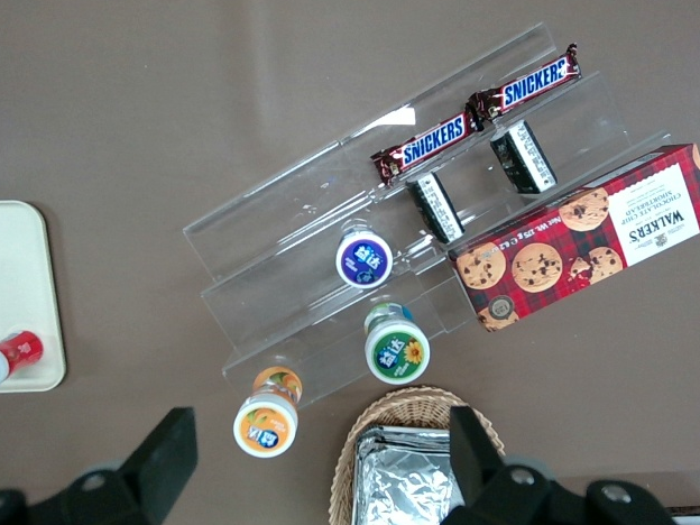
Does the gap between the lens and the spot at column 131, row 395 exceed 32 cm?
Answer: Yes.
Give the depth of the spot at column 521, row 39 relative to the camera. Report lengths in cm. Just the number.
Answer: 53.5
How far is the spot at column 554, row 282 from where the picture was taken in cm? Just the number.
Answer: 41.4
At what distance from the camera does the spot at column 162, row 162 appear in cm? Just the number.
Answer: 56.0
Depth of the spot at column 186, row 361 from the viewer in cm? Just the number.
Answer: 61.0
